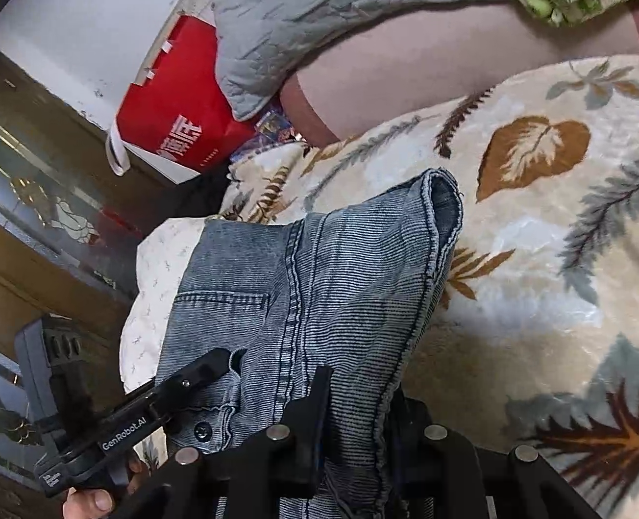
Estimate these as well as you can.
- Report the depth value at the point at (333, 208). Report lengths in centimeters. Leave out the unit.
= 41.3
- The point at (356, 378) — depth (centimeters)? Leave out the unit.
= 10.6
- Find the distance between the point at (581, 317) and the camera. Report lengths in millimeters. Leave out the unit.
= 130
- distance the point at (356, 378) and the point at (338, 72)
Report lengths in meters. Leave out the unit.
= 0.531
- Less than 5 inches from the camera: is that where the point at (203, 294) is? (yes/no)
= No
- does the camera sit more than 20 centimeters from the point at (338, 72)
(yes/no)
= Yes
